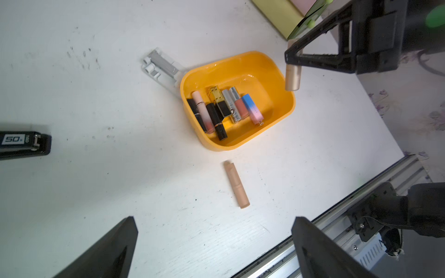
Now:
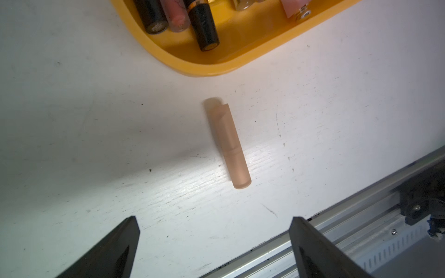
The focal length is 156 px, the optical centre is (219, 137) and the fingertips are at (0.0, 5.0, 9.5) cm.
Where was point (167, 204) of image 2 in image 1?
[204, 221]
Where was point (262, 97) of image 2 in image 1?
[249, 159]
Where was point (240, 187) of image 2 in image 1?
[244, 207]
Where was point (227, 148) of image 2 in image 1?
[234, 185]
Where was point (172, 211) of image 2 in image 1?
[206, 226]
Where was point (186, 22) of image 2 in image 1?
[213, 130]
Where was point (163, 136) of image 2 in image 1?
[203, 181]
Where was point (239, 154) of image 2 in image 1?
[241, 188]
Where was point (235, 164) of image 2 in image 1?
[239, 193]
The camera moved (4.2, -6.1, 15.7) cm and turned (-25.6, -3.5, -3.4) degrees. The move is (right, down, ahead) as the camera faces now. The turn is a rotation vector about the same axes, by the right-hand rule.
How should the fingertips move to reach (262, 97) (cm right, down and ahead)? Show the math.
Match in image 1: (249, 159)
Lens distortion: small
Corrected for the turn = (249, 159) rotated by (25.6, 3.5, 3.4) degrees = (261, 90)
Shift in y = 90 - 97 = -7 px, too small to triangulate
Depth ≈ 17.5 cm
Right of the camera ≈ 4.7 cm
Down from the camera ≈ -4.2 cm
From the fingertips = (right, down, depth) - fingertips = (4.7, -4.2, 17.5) - (0.0, 5.0, 9.5) = (4.7, -9.2, 8.0) cm
Between the fingers? no
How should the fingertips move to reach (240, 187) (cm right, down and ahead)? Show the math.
Match in image 1: (244, 207)
Lens distortion: small, but non-square pixels can throw off triangulation
Depth ≈ 16.2 cm
Right of the camera ≈ 2.2 cm
Down from the camera ≈ 4.9 cm
From the fingertips = (right, down, depth) - fingertips = (2.2, 4.9, 16.2) - (0.0, 5.0, 9.5) = (2.2, -0.1, 6.7) cm
Between the fingers? no
